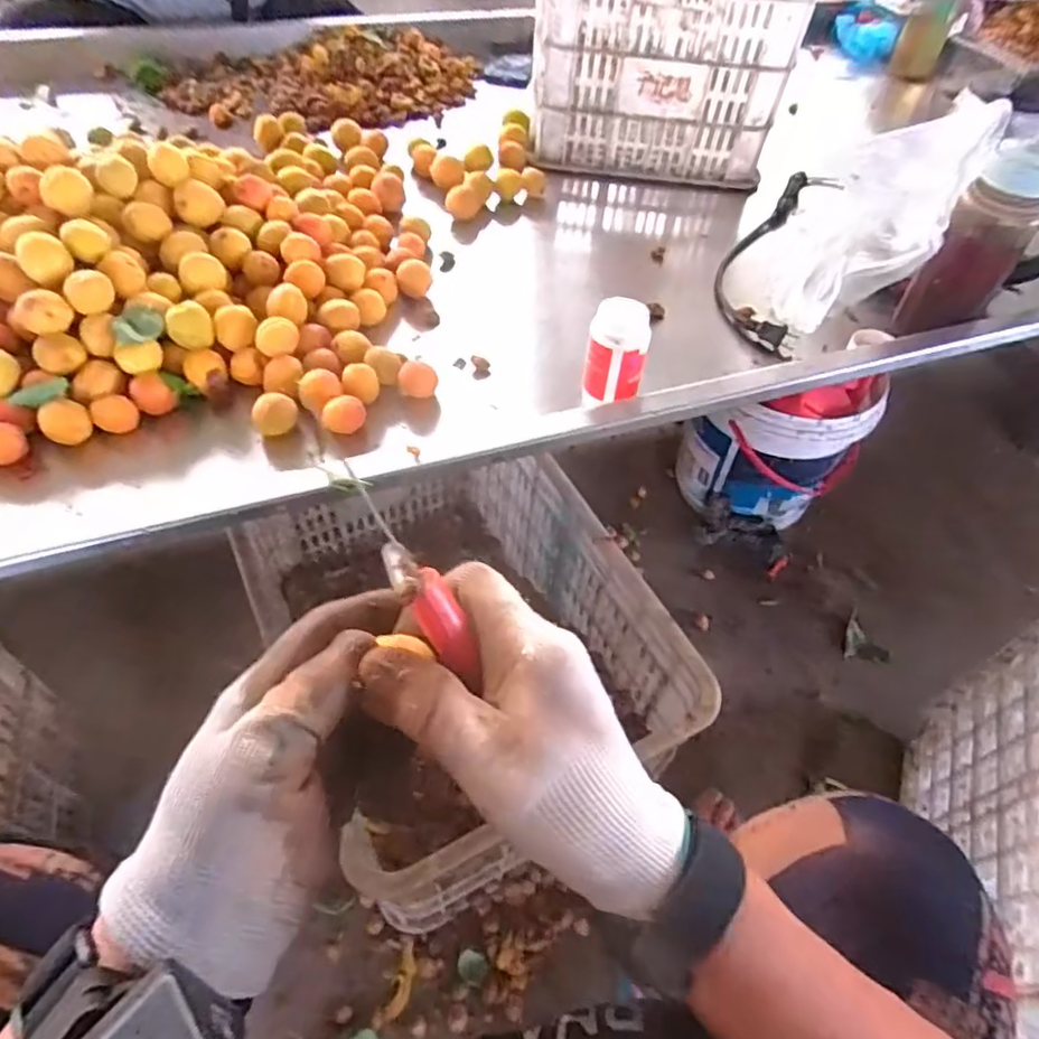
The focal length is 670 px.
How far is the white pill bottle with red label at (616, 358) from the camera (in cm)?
60.7
